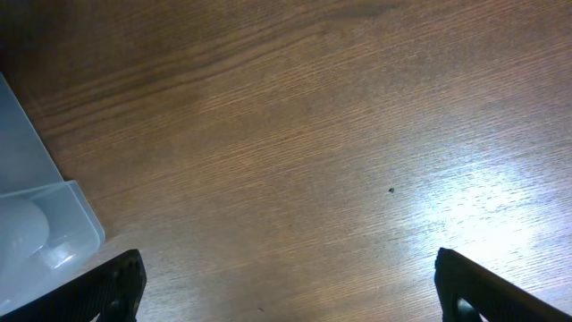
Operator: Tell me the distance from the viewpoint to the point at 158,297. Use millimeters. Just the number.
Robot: 300
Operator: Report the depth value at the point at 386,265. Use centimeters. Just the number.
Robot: 28
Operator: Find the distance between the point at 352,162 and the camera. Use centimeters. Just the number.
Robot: 26
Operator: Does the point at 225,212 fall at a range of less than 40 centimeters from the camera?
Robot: Yes
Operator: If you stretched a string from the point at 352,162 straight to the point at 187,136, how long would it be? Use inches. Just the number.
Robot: 6
